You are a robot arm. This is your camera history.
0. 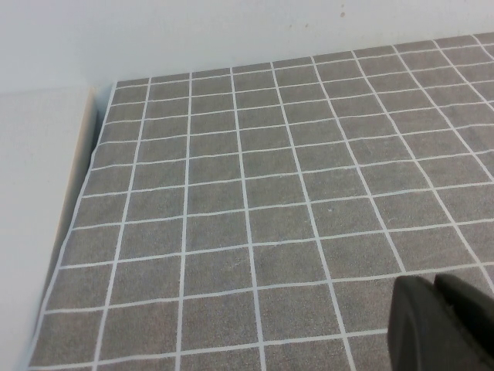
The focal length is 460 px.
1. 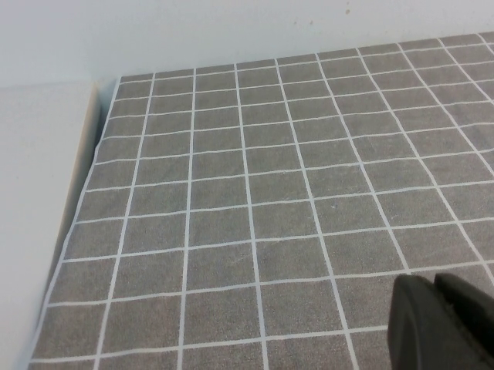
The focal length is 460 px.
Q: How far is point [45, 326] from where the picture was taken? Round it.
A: approximately 12 in
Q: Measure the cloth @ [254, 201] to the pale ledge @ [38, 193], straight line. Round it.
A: approximately 8 in
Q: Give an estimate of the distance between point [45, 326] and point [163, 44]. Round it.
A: approximately 14 in
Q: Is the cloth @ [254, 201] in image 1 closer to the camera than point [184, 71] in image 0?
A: yep
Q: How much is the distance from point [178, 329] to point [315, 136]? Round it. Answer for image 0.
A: approximately 9 in
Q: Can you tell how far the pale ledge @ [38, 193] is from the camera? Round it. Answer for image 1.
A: approximately 16 in
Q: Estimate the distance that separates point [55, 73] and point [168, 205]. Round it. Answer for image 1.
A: approximately 11 in
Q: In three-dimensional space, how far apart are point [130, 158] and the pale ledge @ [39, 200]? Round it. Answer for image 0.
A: approximately 4 in
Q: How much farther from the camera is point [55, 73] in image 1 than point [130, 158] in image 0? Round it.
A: 5 in
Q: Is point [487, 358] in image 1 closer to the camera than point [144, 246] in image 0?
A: yep
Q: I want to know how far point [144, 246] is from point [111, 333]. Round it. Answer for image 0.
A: approximately 3 in
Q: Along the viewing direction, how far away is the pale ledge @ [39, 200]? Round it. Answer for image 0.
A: approximately 16 in
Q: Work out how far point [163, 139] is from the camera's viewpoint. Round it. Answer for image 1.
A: approximately 18 in
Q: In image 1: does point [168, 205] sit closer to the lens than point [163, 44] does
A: yep
